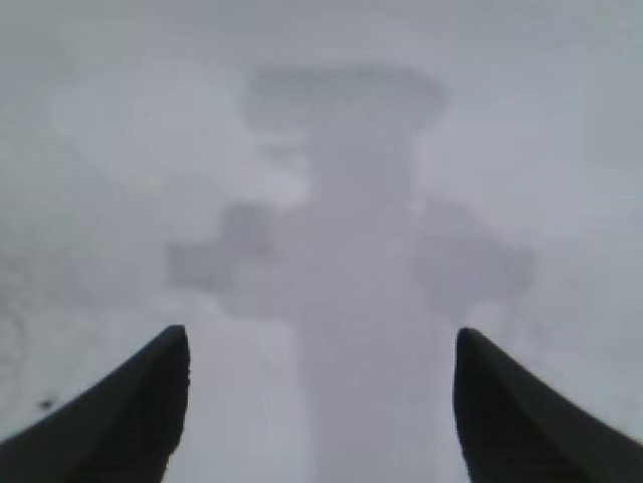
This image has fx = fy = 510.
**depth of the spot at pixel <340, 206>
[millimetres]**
Approximately 214 mm.

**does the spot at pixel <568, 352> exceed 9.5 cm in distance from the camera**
yep

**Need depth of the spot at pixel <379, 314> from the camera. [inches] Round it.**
9 in or so.

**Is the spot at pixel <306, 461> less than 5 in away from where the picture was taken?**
nope

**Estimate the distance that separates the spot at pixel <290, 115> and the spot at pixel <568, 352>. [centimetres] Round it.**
~16 cm

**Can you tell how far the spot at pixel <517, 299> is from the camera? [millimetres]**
The depth is 222 mm.

